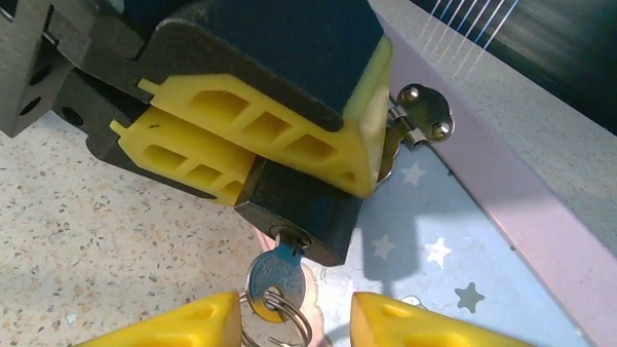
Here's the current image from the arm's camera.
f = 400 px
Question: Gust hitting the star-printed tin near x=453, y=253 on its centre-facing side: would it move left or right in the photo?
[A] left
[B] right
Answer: B

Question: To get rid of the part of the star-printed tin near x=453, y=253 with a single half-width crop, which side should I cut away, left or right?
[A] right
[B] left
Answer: A

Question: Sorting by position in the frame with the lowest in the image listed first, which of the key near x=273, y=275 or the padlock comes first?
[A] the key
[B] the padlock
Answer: A

